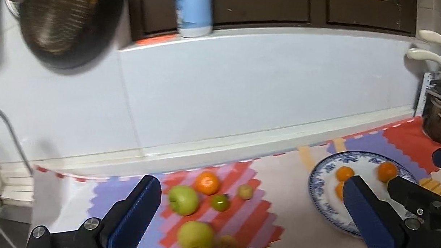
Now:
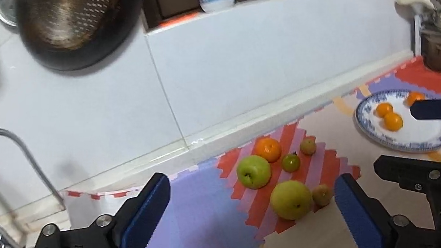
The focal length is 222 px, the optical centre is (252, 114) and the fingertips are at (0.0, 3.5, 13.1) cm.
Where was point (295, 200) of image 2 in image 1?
[194, 242]
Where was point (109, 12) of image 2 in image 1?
[85, 29]
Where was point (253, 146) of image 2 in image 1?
[201, 173]
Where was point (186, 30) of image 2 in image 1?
[155, 53]
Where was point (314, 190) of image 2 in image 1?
[217, 239]
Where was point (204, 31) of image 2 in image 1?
[172, 57]
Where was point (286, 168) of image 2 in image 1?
[214, 206]
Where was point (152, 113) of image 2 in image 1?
[116, 121]
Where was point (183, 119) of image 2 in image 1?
[142, 132]
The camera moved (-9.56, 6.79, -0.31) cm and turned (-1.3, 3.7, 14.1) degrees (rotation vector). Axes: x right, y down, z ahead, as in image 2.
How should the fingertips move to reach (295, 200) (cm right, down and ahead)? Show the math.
Match in image 1: (194, 242)
Lens distortion: too large to triangulate
Depth by eye ~ 23.7 cm
Right of the camera ~ 4.9 cm
Down from the camera ~ 9.8 cm
From the fingertips = (right, down, depth) - fingertips = (4.9, 9.8, 23.7) - (0.0, 3.5, 13.1) = (4.9, 6.3, 10.6) cm
Is that point where the fingertips would close? no
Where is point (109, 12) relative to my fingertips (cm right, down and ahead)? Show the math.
Match in image 1: (85, 29)
Lens distortion: too large to triangulate
Depth by eye ~ 22.2 cm
Right of the camera ~ -18.5 cm
Down from the camera ~ -13.2 cm
From the fingertips = (right, down, depth) - fingertips = (-18.5, -13.2, 22.2) - (0.0, 3.5, 13.1) = (-18.5, -16.7, 9.1) cm
Is that point where the fingertips would close? no
